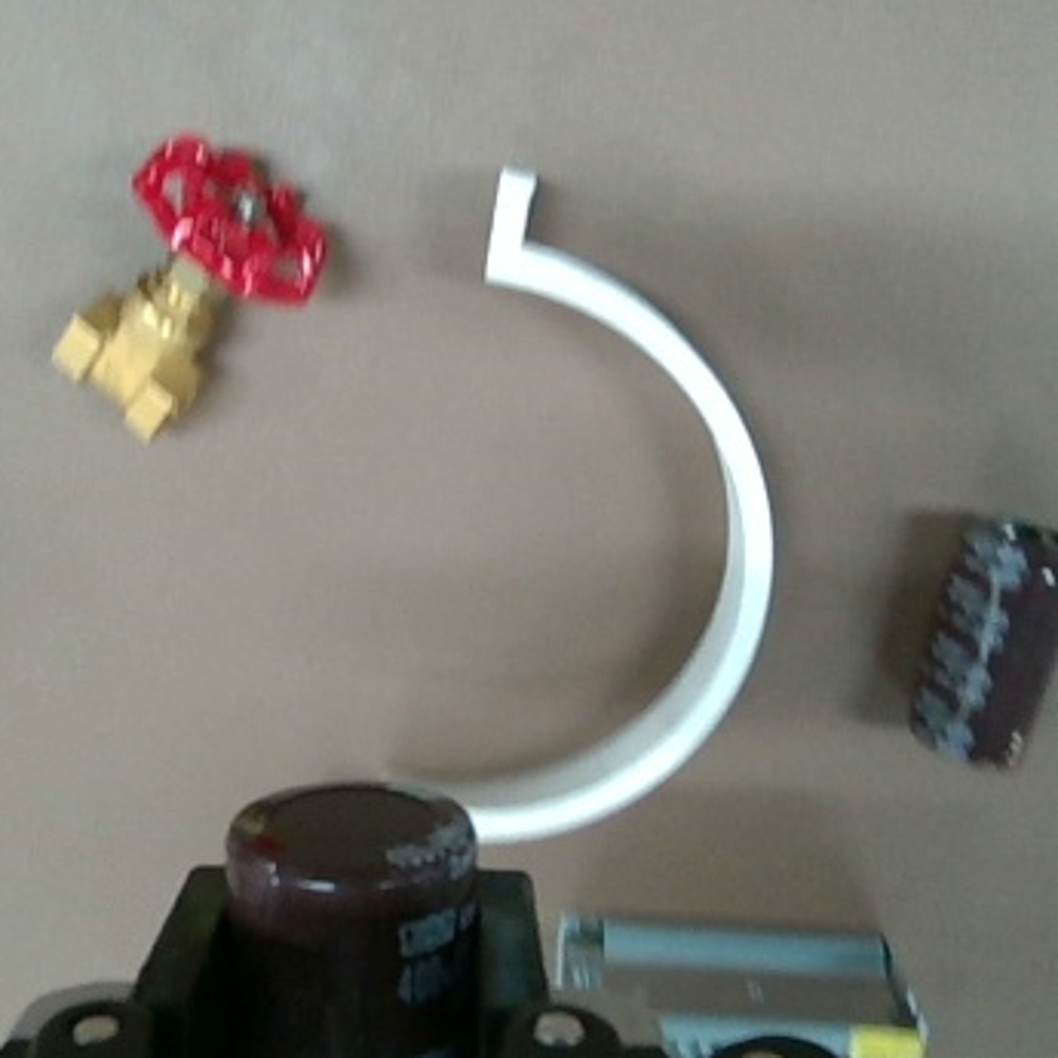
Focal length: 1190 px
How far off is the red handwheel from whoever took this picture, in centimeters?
28.3

